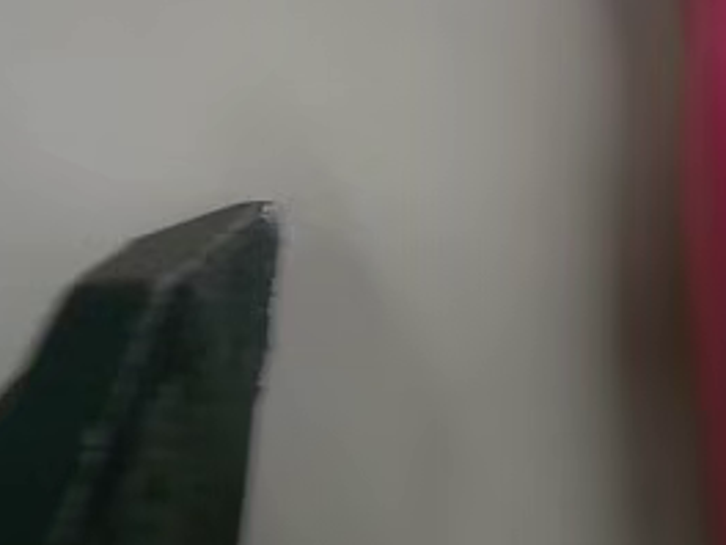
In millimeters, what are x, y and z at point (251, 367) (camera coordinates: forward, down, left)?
(93, 8, 9)

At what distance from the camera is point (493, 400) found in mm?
94

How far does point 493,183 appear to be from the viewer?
0.328 ft

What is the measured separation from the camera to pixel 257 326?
94mm

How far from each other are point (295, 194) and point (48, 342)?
0.03 metres

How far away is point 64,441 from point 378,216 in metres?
0.04

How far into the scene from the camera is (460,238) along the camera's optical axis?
0.324 ft

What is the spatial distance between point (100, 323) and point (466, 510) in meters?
0.04

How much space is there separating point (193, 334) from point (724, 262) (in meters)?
0.04

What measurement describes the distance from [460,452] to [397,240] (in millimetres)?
20

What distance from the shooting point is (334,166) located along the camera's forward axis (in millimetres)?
103

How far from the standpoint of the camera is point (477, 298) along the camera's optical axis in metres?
0.10

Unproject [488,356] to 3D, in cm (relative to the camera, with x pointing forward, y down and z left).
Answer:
(9.5, 0.7, -1.1)

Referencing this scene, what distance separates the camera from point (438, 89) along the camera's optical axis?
103 millimetres

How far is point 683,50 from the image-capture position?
9.2cm

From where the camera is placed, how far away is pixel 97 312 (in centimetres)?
7.4

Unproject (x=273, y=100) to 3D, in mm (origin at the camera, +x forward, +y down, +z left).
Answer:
(105, -17, 8)

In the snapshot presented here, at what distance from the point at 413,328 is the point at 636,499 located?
0.080 feet
